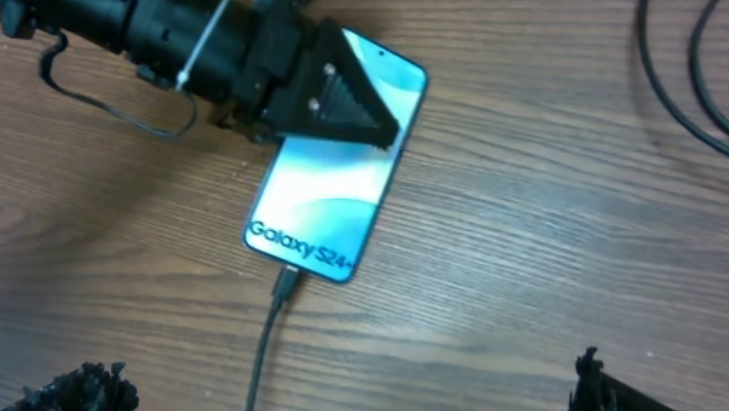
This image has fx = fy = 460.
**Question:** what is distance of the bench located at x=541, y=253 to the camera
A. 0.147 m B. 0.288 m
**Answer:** B

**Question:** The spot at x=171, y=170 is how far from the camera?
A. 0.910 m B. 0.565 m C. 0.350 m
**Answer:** C

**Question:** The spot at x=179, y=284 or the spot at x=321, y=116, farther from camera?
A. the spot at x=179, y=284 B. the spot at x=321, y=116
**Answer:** A

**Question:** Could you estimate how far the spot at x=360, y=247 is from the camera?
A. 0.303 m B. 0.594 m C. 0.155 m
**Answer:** A

